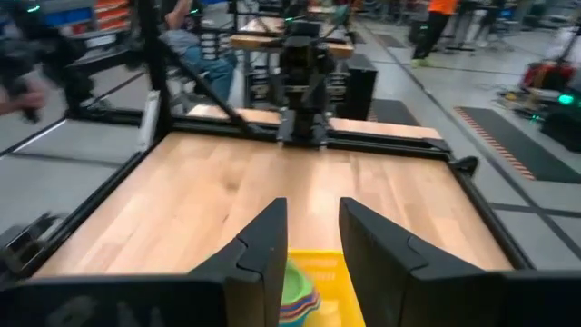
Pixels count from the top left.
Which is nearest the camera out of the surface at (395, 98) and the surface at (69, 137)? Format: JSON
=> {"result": "surface at (69, 137)"}
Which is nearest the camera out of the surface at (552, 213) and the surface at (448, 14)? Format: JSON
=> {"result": "surface at (552, 213)"}
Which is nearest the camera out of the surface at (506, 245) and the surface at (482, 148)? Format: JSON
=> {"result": "surface at (506, 245)"}
